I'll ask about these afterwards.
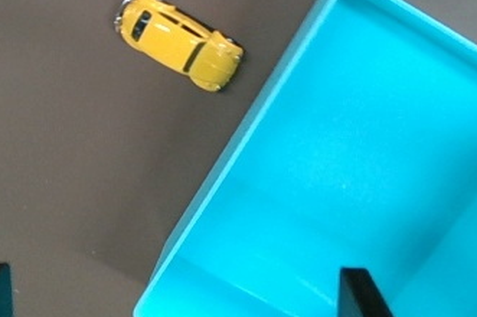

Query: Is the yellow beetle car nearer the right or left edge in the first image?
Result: Left
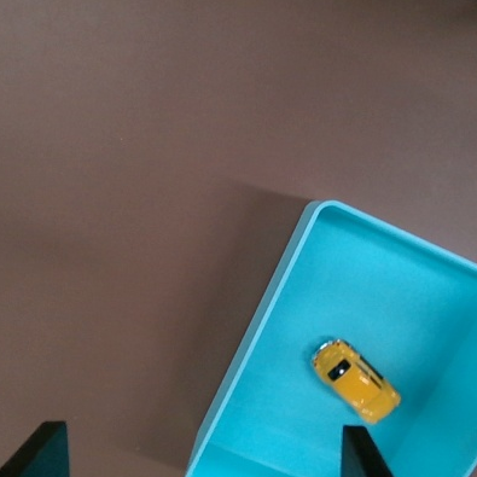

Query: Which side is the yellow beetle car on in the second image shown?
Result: Right
